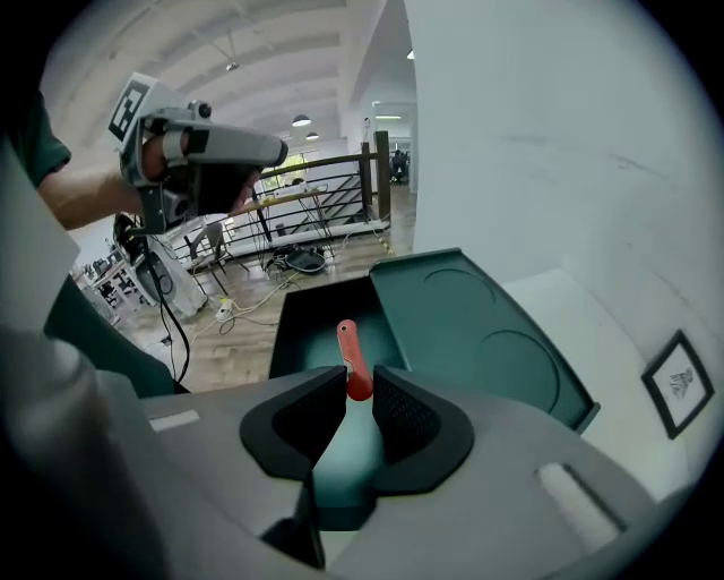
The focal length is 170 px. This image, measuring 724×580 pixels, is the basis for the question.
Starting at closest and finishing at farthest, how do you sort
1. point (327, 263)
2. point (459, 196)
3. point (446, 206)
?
point (459, 196) → point (446, 206) → point (327, 263)

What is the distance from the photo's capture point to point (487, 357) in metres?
0.116

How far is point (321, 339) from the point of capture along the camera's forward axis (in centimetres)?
23.0

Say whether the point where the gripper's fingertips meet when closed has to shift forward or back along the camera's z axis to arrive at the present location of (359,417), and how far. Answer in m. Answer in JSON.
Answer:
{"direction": "forward", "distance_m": 0.044}

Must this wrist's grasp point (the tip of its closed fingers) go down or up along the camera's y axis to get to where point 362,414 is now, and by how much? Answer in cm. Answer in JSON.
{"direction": "down", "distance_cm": 8.1}

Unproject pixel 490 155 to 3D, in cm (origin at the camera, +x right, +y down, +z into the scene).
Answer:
(41.1, -42.2, 40.6)

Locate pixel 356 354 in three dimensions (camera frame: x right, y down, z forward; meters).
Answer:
(-0.006, 0.050, 0.118)

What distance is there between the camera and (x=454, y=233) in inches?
29.06

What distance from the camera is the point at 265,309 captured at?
4.859ft

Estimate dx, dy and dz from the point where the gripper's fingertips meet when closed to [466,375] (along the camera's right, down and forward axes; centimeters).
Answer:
(8.3, 1.5, 0.2)

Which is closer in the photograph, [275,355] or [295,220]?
[275,355]

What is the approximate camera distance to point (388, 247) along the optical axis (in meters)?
2.067

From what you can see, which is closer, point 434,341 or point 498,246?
point 434,341

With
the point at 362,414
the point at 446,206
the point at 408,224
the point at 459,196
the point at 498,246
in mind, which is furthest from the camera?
the point at 408,224

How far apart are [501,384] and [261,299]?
1.875 meters

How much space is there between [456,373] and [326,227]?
2542mm

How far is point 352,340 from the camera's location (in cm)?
12.4

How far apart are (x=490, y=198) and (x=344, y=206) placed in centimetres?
215.6

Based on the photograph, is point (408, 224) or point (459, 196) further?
point (408, 224)

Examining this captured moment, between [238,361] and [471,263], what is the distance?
1.598 metres

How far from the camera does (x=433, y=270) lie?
210mm

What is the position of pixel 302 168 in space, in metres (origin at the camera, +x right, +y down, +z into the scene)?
(-0.742, -1.379, 1.742)

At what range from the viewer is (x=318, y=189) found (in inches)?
56.17

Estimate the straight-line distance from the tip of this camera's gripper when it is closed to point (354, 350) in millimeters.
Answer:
14

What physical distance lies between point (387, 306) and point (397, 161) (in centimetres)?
467.7

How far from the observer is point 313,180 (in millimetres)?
1863

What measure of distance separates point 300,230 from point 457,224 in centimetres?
227.1
